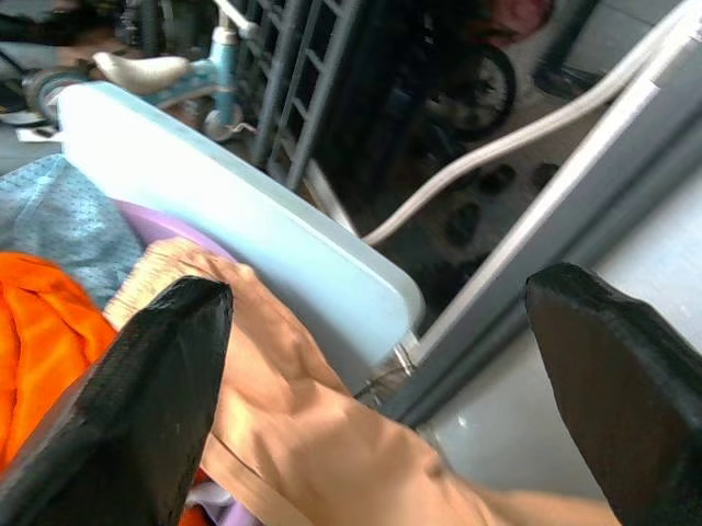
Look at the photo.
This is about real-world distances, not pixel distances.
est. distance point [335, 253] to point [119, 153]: 239mm
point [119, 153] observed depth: 420mm
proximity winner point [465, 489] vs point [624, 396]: point [624, 396]
